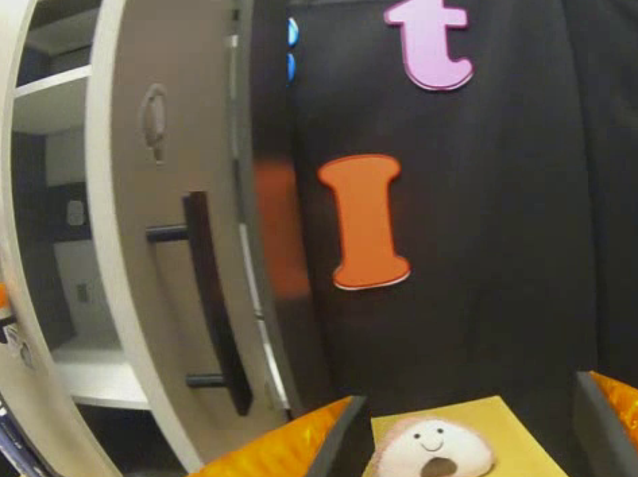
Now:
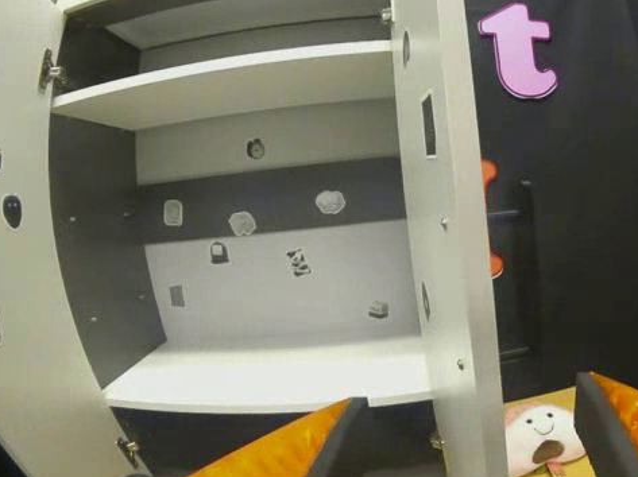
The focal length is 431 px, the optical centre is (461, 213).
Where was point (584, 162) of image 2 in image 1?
[502, 157]
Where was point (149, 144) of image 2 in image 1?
[55, 147]
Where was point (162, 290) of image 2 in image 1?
[70, 287]
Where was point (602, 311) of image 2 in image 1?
[524, 317]
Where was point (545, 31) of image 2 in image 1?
[461, 19]
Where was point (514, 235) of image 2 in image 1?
[425, 236]
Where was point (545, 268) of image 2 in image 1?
[457, 271]
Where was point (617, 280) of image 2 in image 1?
[540, 284]
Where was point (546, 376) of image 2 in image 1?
[464, 384]
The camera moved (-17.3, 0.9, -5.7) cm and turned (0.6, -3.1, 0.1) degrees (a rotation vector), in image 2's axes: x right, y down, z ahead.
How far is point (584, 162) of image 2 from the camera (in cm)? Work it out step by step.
Match in image 1: (502, 157)
Lens distortion: too large to triangulate
Depth: about 112.9 cm
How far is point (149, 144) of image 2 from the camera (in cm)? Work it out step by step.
Match in image 1: (55, 147)
Lens distortion: too large to triangulate
Depth: about 66.9 cm
